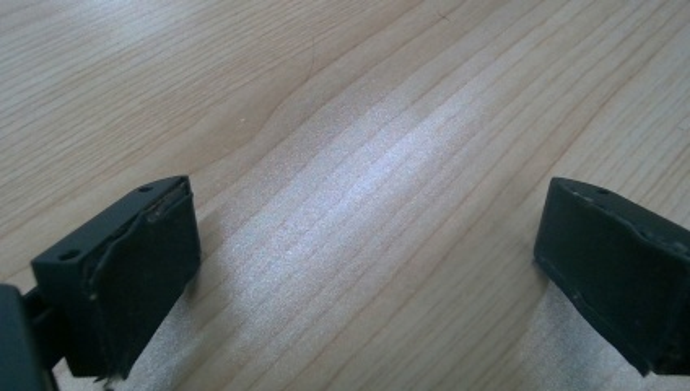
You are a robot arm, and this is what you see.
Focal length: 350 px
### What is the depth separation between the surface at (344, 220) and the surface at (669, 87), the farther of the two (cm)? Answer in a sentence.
The extra depth of the surface at (669, 87) over the surface at (344, 220) is 2.0 cm.

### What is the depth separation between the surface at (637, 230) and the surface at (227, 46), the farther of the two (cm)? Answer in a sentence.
The extra depth of the surface at (227, 46) over the surface at (637, 230) is 6.4 cm.

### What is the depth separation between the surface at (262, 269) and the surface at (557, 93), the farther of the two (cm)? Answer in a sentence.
The extra depth of the surface at (557, 93) over the surface at (262, 269) is 2.4 cm.

